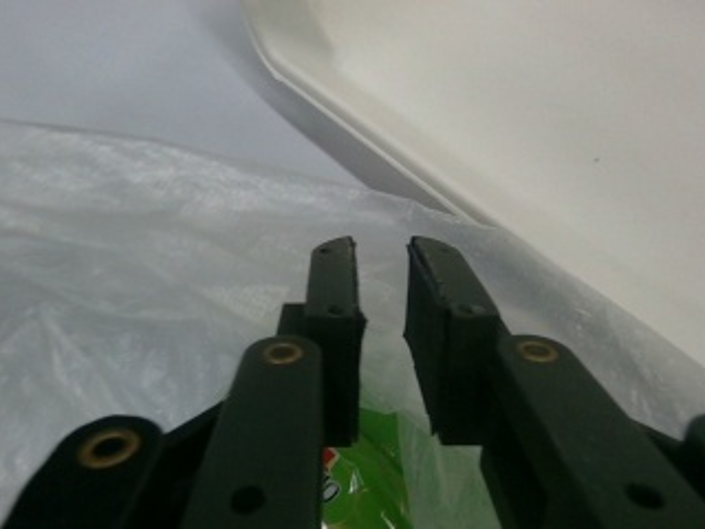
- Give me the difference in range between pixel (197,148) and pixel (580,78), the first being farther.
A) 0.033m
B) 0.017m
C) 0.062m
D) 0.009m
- A
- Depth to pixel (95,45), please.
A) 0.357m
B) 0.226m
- B
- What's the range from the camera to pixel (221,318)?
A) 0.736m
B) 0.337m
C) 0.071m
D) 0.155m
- D
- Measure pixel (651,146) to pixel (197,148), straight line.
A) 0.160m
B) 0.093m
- A
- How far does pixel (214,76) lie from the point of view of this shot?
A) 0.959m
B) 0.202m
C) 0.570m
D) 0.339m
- B
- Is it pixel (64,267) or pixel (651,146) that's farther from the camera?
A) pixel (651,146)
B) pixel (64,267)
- B
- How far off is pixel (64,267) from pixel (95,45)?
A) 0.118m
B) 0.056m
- A
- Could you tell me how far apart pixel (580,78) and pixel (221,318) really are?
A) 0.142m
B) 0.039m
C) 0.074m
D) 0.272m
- A
